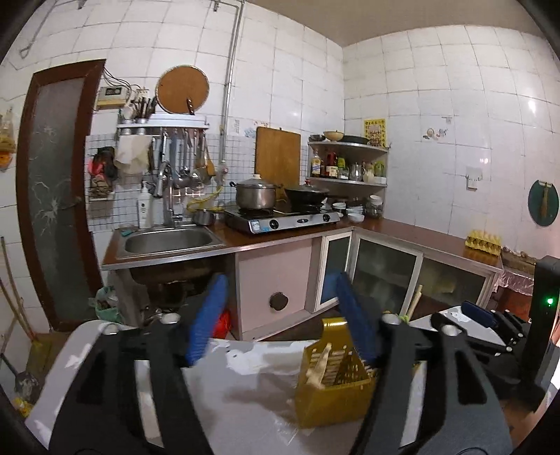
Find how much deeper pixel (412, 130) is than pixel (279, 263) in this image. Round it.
1 foot
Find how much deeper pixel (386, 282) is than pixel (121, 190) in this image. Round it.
1 foot
